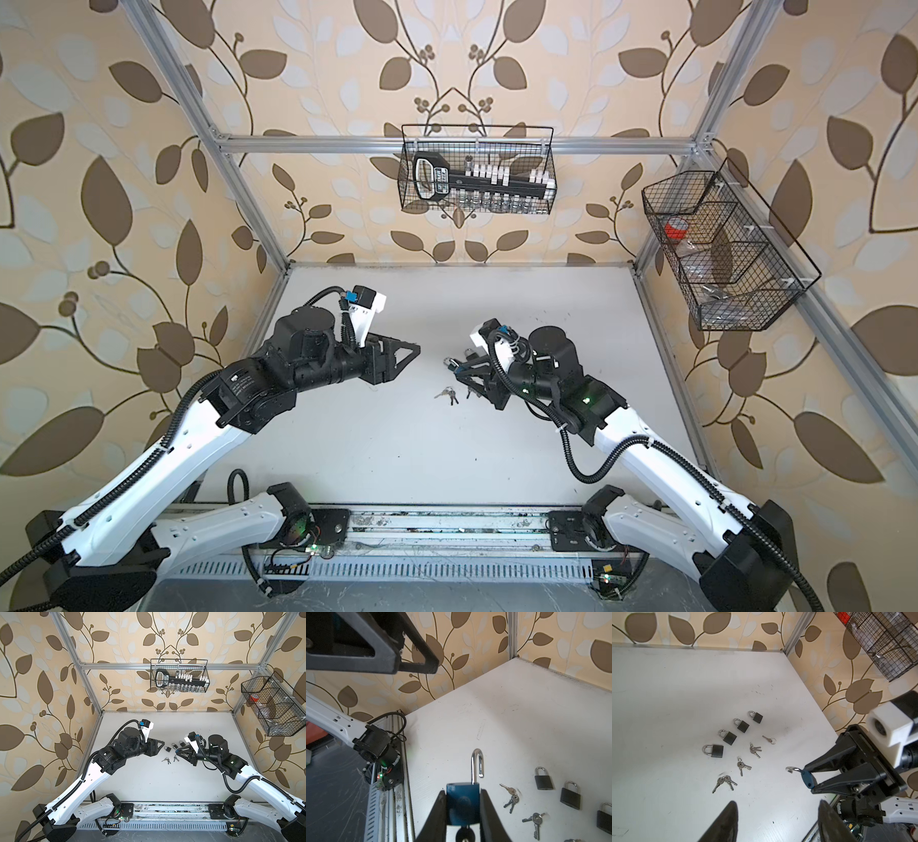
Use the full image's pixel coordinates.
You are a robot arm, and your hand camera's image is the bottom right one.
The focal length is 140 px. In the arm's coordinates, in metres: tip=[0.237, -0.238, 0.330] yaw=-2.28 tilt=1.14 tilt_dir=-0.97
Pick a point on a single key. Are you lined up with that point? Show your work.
Single key: pixel (769, 740)
Where the gripper would land, going straight down: (711, 827)
Error right in the picture: about 0.134 m
Error up in the picture: about 0.244 m
Picture right, in the arm's axes = (cos(yaw), sin(yaw)) = (cos(-2.28), sin(-2.28)) = (-0.651, -0.759)
Picture up, in the arm's axes = (-sin(yaw), cos(yaw)) = (0.759, -0.651)
Move = error right * picture right + error up * picture up = 0.134 * (-0.651, -0.759) + 0.244 * (0.759, -0.651) = (0.098, -0.261) m
Target = tip + move = (0.237, -0.238) + (0.098, -0.261) = (0.335, -0.499) m
Length of the move = sqrt(0.098^2 + (-0.261)^2) = 0.279 m
Lined up (within 0.02 m)? 0.279 >= 0.02, so no
